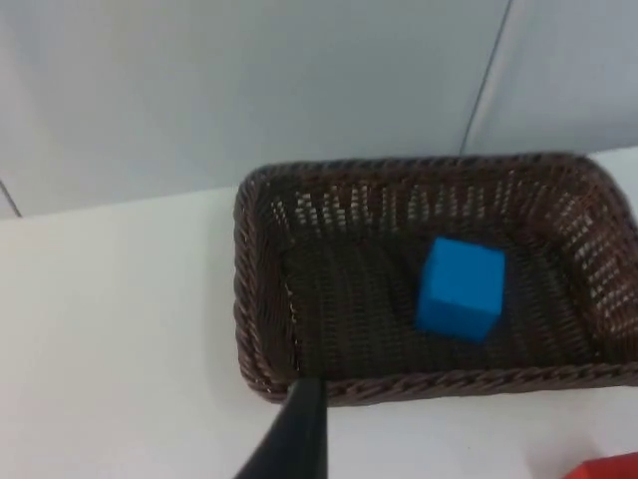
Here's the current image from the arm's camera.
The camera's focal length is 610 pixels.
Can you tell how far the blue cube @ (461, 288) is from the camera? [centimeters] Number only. 41.1
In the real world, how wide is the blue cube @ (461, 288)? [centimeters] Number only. 5.6
